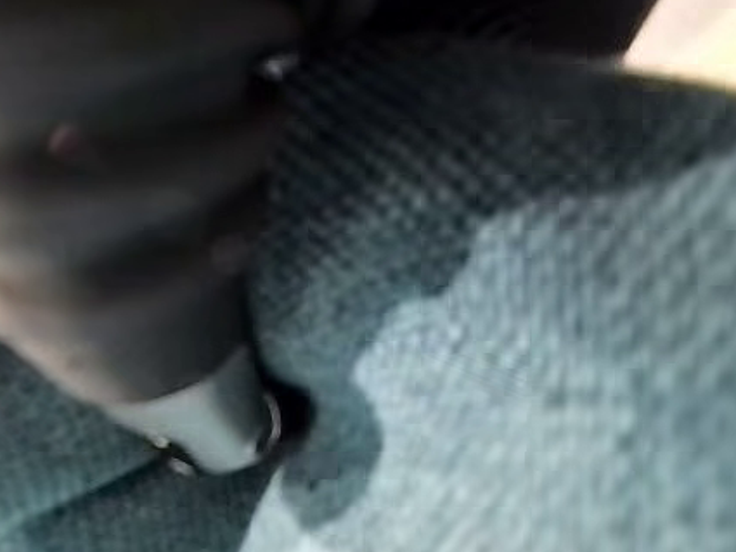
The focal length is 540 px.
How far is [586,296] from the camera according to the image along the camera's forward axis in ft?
0.197

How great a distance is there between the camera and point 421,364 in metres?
0.072

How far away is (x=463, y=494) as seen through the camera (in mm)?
64

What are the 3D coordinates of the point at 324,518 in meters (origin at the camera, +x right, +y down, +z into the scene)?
(-0.007, 0.036, 0.079)

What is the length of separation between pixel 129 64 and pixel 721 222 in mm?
57

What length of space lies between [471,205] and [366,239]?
0.015 meters

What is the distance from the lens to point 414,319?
7.3 centimetres

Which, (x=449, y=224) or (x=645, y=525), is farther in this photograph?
(x=449, y=224)

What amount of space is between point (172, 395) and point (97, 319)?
0.060 ft

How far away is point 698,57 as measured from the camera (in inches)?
3.36

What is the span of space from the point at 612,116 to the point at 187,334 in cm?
5.8

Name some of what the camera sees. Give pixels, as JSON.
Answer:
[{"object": "cushion", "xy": [560, 419]}]

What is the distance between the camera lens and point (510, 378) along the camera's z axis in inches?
2.50

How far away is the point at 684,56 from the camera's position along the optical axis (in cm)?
8.4

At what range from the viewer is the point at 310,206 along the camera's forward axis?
8.0 centimetres

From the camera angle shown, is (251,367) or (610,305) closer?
(610,305)

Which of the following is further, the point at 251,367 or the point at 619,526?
the point at 251,367

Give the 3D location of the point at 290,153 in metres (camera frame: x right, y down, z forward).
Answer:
(-0.011, -0.017, 0.081)
